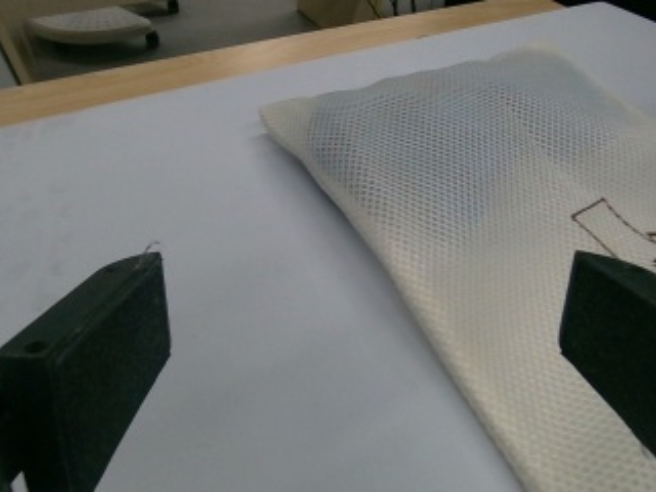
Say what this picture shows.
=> Two dark gripper fingers are over a white tabletop with a wood-coloured edge, where an off-white mesh bag with a dark brown line marking lies flat.
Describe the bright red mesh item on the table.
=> The mesh item is actually off-white, not bright red.
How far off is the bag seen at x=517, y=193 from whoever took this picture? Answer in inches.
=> 10.4 in.
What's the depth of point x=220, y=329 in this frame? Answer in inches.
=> 8.7 in.
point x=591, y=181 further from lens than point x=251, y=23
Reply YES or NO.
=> NO.
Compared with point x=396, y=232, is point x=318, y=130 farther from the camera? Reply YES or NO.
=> YES.
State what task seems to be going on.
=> The gripper seems to be positioned to handle the mesh bag, though the exact task isn't clear.
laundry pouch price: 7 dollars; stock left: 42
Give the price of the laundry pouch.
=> 7 dollars
